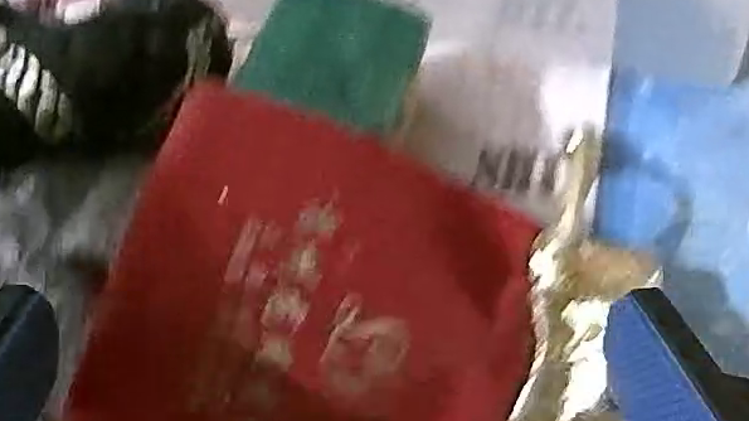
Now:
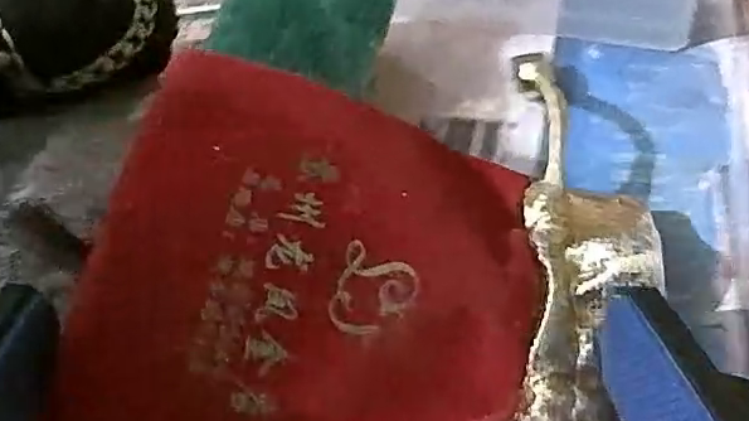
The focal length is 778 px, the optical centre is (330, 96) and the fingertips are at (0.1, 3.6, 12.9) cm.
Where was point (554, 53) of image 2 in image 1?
[609, 83]
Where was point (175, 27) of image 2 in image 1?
[230, 54]
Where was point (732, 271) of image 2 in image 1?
out of view
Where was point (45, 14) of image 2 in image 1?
[97, 75]
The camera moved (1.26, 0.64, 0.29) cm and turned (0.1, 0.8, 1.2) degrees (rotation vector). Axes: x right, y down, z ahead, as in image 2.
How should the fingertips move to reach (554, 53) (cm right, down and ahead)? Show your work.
In image 1: (609, 83)
Lens distortion: too large to triangulate
Depth by eye ~ 18.5 cm
Right of the camera ~ 5.5 cm
Down from the camera ~ -1.1 cm
From the fingertips = (right, down, depth) - fingertips = (5.5, -1.1, 18.5) - (0.1, 3.6, 12.9) = (5.4, -4.7, 5.6) cm
Between the fingers? no
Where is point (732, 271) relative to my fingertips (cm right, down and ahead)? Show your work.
In image 1: out of view, so can't triangulate
Depth by eye ~ 12.6 cm
Right of the camera ~ 7.3 cm
Down from the camera ~ 3.2 cm
From the fingertips = (right, down, depth) - fingertips = (7.3, 3.2, 12.6) - (0.1, 3.6, 12.9) = (7.2, -0.4, -0.3) cm
Between the fingers? no
